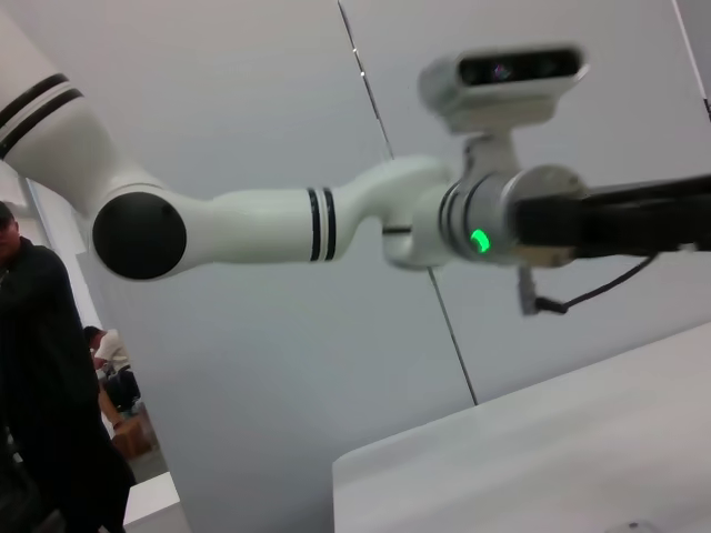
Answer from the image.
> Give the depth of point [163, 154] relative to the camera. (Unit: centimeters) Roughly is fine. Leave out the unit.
83
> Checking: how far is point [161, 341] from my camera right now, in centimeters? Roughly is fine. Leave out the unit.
85
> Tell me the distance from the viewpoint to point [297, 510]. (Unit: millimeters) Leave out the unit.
859
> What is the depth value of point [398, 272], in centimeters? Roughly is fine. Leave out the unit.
86
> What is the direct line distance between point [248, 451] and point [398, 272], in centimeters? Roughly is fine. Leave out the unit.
30
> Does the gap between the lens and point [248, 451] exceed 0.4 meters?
yes
